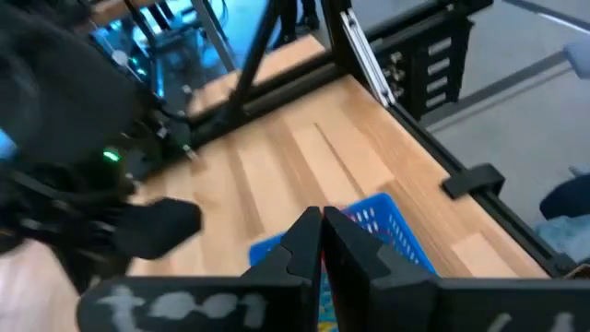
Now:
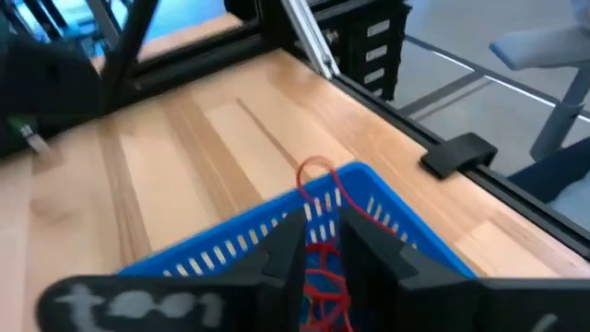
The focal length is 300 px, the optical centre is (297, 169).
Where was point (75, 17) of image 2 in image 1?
[179, 9]
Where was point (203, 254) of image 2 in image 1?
hidden
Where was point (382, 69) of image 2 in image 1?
[445, 77]
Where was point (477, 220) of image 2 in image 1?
[471, 231]
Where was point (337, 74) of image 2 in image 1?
[393, 102]
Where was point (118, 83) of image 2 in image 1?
[235, 111]
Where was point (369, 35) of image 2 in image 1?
[430, 53]
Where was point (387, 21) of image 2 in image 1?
[449, 38]
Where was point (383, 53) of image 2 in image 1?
[446, 64]
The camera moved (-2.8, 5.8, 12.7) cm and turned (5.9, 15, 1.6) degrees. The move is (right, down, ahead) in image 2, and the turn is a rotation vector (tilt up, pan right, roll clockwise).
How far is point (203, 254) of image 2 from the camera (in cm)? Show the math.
In image 1: hidden, so can't triangulate
Depth by eye ≈ 16.7 cm
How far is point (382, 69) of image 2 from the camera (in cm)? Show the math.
In image 1: (445, 77)
Lens distortion: small
Without the rotation = (445, 77) rotated by (-5.9, -15, -1.6) degrees = (352, 114)
Disparity in y = 114 - 69 = 45 px
Pixels from centre = 114 - 169 = -55 px
Depth = (focal length · move down - pixels from centre · move ahead) / disparity = (300 · 5.8 - (-55) · 12.7) / 45 = (1740 - (-698.5)) / 45 = 2438.5 / 45 = 54.2 cm
